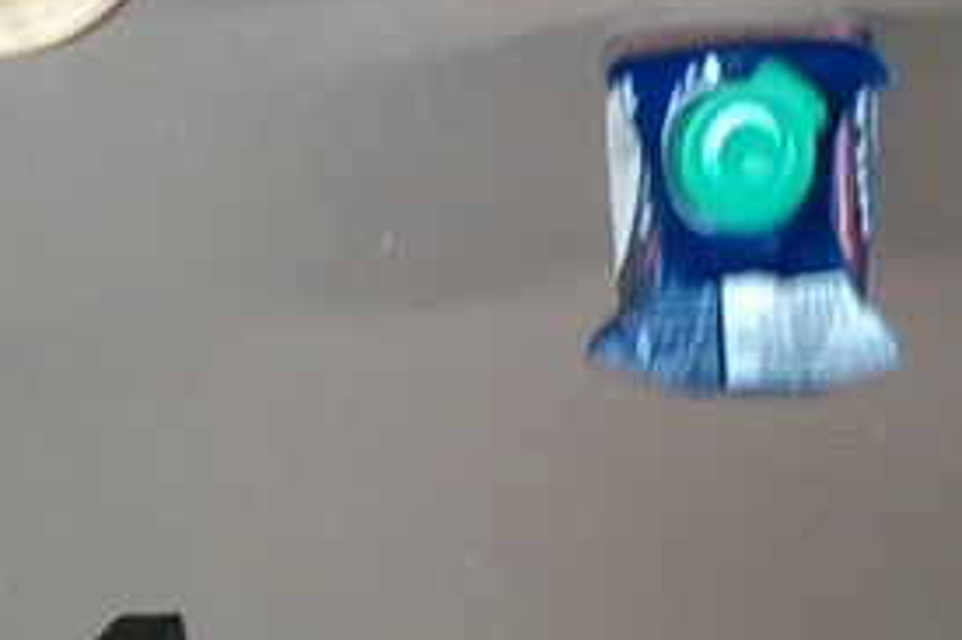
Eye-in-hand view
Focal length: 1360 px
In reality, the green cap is 3.1 cm wide.
